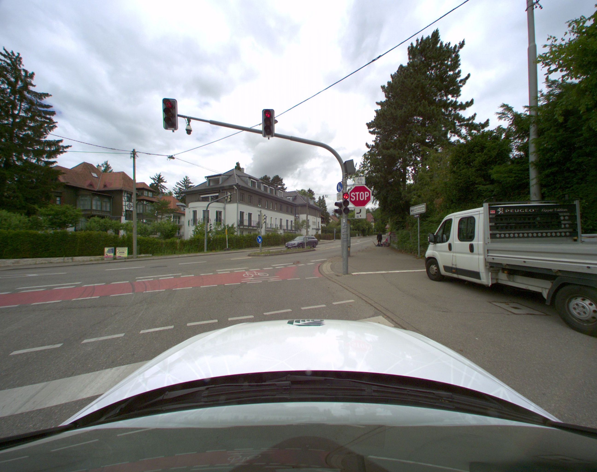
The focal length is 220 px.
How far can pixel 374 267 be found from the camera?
10398 mm

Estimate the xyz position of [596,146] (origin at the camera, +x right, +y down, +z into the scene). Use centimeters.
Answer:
(692, -204, 526)

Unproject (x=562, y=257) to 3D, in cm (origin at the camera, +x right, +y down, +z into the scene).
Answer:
(412, 35, 354)

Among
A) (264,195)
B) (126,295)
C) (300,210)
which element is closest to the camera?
(126,295)

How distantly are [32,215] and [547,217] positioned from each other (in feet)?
151

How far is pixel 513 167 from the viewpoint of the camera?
292 inches

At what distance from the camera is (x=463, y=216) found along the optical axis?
5932 millimetres

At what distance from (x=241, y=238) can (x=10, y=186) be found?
84.7ft

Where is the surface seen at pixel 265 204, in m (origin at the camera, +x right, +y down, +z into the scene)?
(-7.14, -5.77, 43.19)

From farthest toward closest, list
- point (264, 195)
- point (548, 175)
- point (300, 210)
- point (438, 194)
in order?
1. point (300, 210)
2. point (264, 195)
3. point (438, 194)
4. point (548, 175)

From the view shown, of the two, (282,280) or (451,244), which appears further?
(282,280)

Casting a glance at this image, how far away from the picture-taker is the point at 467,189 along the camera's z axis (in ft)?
31.1

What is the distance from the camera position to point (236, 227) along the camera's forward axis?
35638mm

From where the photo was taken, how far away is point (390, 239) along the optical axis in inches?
1077

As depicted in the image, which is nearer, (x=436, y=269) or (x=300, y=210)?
(x=436, y=269)

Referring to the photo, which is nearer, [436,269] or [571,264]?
[571,264]

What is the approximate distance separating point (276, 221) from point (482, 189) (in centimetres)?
4050

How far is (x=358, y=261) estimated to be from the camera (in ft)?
41.1

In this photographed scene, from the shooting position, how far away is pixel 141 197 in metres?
44.2

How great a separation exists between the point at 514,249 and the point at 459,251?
1.72 m

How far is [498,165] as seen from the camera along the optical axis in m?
8.03

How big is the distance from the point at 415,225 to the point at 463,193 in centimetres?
501

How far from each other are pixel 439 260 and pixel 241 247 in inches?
1005
